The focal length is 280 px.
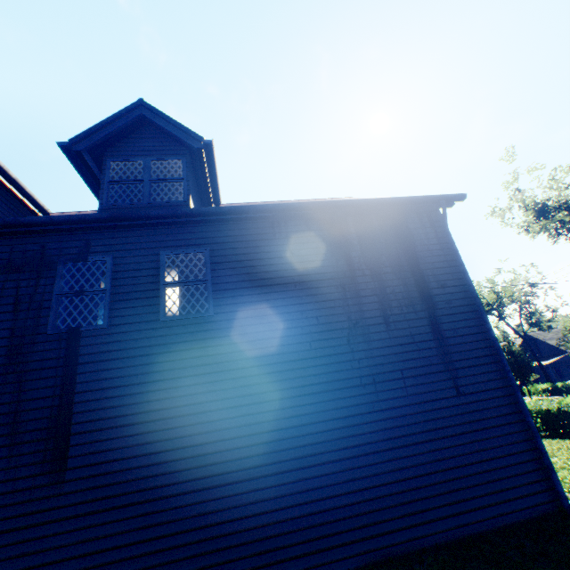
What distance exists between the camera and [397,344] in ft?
20.0

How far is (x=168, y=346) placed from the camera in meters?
5.53

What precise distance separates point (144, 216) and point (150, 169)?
2.01 metres

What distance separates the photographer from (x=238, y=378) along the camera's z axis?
5.44 m

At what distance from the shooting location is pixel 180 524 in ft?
14.8

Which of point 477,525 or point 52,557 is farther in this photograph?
point 477,525

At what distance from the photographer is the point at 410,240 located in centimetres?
720

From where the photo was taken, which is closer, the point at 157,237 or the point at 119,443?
the point at 119,443

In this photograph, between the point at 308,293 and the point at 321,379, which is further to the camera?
the point at 308,293

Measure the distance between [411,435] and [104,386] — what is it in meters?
5.73

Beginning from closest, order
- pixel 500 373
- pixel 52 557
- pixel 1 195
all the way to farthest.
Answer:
pixel 52 557 < pixel 500 373 < pixel 1 195

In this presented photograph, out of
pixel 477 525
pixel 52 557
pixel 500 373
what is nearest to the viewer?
pixel 52 557

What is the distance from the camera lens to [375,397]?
5598mm

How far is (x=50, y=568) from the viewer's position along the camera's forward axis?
13.6ft

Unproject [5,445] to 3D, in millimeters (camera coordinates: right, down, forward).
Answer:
(-4535, 2611, 4629)

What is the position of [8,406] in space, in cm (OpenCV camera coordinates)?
(-470, 207, 484)

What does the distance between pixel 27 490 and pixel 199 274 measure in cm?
456

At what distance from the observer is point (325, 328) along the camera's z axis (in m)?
6.04

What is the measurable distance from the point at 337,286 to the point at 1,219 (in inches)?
276

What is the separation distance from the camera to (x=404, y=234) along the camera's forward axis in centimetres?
725

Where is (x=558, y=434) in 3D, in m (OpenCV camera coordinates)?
(14.46, 7.88, 15.05)

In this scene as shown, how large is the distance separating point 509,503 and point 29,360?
29.7 ft

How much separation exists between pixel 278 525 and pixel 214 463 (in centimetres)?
141
